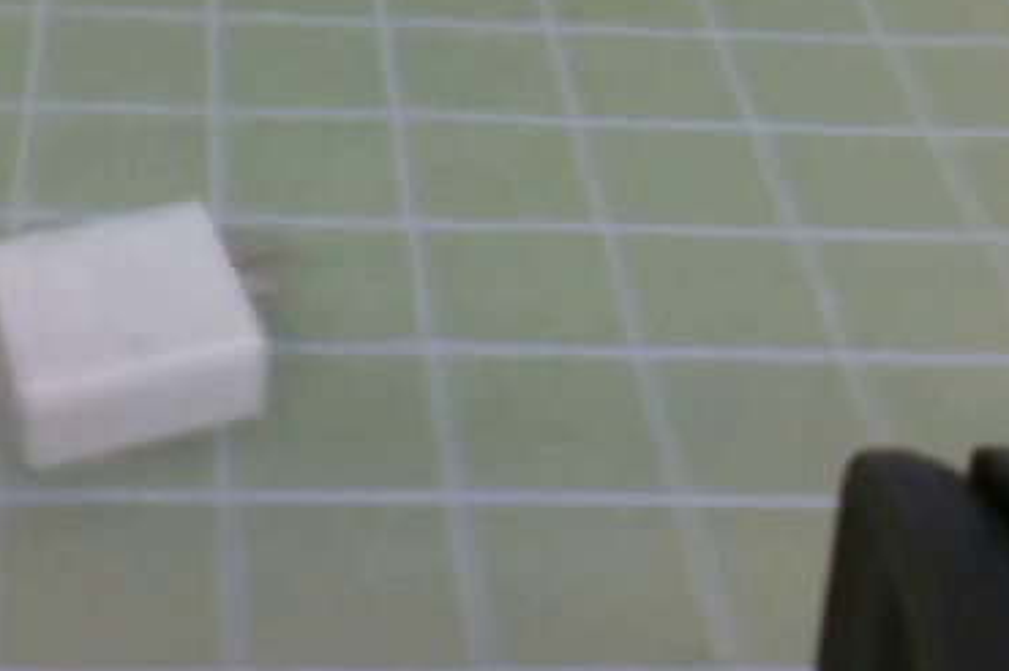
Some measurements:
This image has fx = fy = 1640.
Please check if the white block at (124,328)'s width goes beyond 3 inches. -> No
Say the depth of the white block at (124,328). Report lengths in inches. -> 11.5
